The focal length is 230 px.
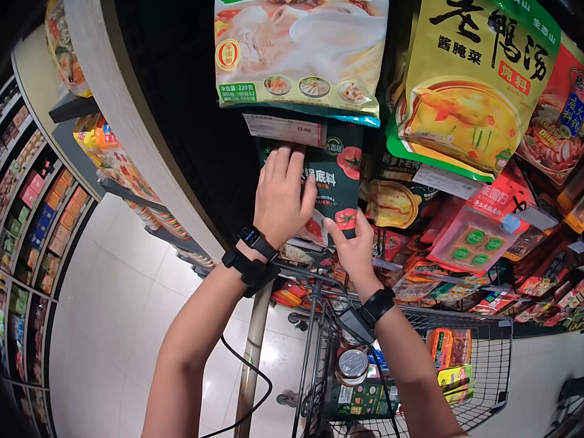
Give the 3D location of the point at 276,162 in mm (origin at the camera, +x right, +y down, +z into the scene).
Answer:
(-20, -74, 286)

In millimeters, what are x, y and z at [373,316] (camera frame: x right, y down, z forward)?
(125, 152, 309)

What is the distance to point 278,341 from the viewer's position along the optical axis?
1127 mm

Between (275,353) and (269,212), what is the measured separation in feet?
3.581

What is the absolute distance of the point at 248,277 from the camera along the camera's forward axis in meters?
0.278

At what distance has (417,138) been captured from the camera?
7.74 inches

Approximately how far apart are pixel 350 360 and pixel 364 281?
348 millimetres

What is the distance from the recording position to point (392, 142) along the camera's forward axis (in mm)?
208

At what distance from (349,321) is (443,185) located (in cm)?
24.0

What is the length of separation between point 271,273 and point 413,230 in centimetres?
42.6

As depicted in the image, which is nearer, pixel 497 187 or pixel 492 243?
pixel 497 187

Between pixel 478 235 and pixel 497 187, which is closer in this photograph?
pixel 497 187

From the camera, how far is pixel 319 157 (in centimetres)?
29.5

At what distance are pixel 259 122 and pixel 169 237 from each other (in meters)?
0.679

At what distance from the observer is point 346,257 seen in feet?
1.119

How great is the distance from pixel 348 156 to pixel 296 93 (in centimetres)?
12.6

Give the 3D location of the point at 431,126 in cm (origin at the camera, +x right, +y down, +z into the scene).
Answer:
(13.4, -9.2, 17.4)

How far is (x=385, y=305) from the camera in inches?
11.94

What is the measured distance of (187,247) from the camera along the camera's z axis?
75.2 cm

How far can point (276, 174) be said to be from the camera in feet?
0.950
